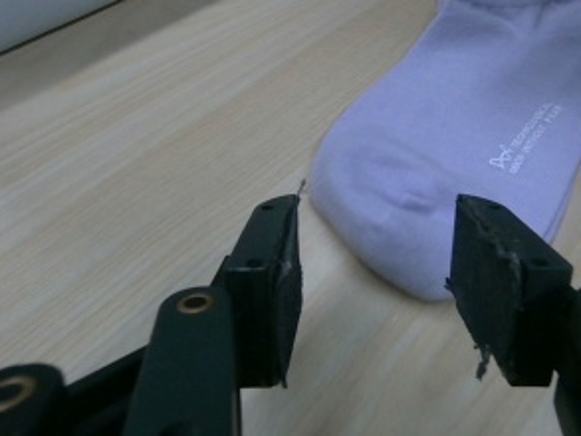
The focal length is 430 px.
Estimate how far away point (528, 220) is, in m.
0.147
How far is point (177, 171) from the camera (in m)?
0.154
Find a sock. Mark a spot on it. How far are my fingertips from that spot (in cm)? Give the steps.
Where the fingertips would meet: pixel (379, 226), depth ≈ 11.4 cm
Sock: pixel (472, 123), depth ≈ 17.2 cm
Forward = object depth − fingertip depth = 17.2 − 11.4 = 5.8 cm
Right of the fingertips ≈ 4.2 cm
Down from the fingertips ≈ -3.7 cm
Straight-line distance = √(forward² + right² + down²) = √(5.8² + 4.2² + (-3.7)²) = 8.1 cm
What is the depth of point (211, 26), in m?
0.198
